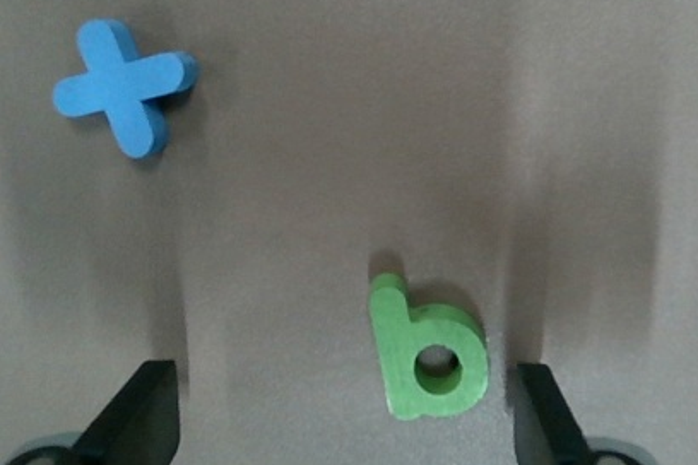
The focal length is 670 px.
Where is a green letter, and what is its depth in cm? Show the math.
Position in the image: (406, 330)
Edges: (379, 352), (481, 331)
Apparent span = sqrt((481 - 379)^2 + (352 - 331)^2) = 104 px
True span ≈ 2.3 cm
Depth = focal length * true span / apparent span = 670 * 2.3 / 104 = 14.8 cm
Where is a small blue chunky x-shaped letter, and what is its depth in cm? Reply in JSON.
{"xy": [120, 82], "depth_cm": 13.9}
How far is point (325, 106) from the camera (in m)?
0.14
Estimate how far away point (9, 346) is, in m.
0.16
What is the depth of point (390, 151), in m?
0.15
